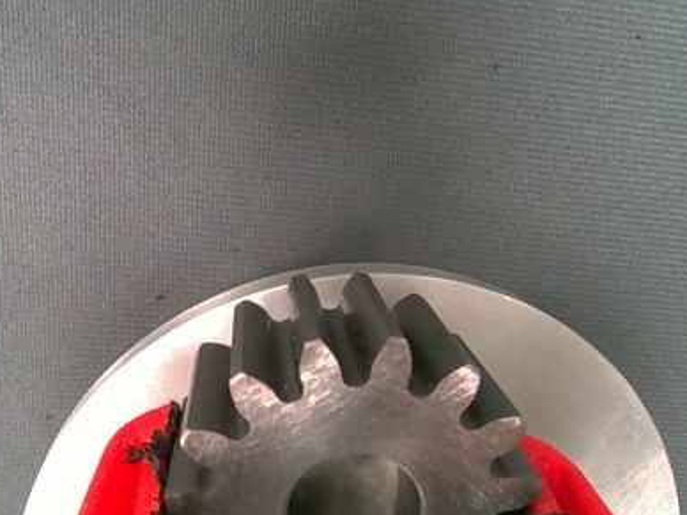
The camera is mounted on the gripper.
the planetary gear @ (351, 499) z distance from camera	80 mm
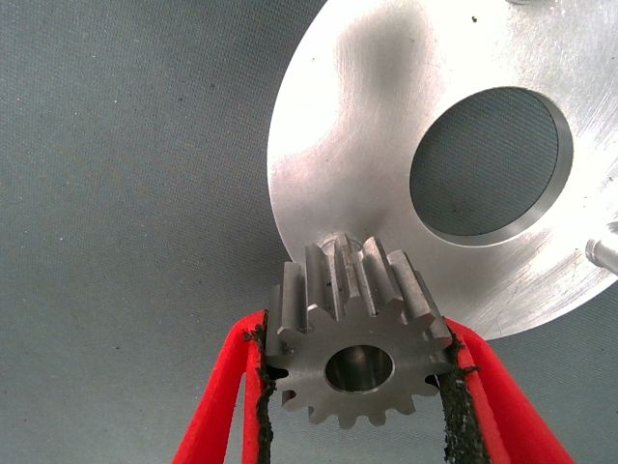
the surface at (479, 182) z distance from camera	120 mm
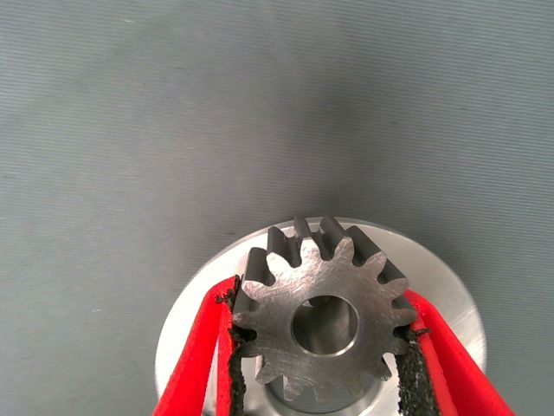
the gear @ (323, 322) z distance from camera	81 mm
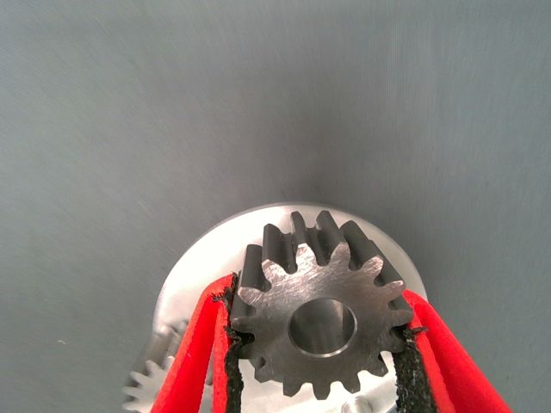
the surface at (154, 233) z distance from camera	153 mm
